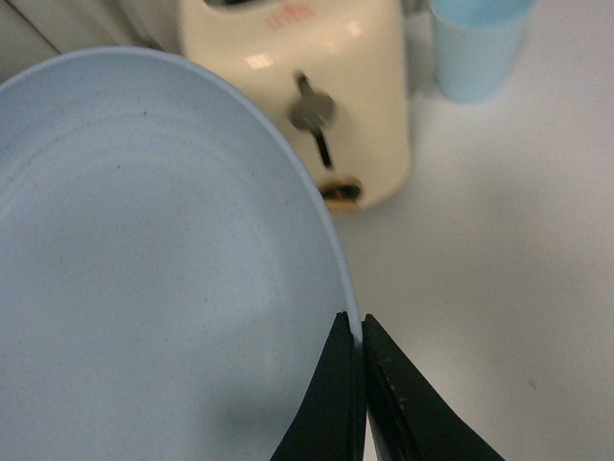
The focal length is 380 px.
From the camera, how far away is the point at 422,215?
0.295 m

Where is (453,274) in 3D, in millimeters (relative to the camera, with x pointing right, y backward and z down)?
(105, -273, 28)

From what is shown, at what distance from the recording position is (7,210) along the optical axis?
0.535 feet

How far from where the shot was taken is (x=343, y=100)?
0.223 metres

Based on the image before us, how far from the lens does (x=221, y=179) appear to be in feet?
0.429

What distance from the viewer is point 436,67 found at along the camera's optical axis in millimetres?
320

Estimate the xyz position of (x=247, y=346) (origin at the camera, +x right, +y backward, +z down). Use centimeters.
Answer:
(-1.9, -12.0, 3.5)

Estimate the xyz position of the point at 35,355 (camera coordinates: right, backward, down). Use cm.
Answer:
(-10.4, -14.5, 4.6)

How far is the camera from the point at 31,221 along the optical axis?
15.9cm

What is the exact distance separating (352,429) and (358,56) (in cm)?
19.5

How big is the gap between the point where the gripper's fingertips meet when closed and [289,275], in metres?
0.023

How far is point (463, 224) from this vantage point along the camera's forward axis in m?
0.287

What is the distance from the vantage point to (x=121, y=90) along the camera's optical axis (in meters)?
0.141

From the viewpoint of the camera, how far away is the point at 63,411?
13.8cm

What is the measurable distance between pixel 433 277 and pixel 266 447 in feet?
0.644

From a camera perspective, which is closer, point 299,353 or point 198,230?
point 299,353

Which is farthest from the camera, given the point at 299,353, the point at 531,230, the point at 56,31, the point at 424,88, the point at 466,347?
the point at 56,31

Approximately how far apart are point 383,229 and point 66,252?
0.213m

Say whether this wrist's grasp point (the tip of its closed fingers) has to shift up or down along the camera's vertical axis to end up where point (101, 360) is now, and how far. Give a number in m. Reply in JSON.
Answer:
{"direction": "down", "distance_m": 0.023}

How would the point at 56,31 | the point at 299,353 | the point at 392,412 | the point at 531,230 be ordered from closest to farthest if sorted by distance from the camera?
the point at 392,412 → the point at 299,353 → the point at 531,230 → the point at 56,31

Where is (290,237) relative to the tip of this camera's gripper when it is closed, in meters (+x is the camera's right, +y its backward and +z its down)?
(-0.013, -0.015, -0.022)

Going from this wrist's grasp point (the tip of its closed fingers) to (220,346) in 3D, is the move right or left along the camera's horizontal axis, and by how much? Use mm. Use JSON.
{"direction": "left", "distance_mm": 36}

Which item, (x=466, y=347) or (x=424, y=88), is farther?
(x=424, y=88)

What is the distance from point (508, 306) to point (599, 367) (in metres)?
0.059

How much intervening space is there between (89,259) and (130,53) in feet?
0.253

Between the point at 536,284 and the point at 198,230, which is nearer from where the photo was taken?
the point at 198,230
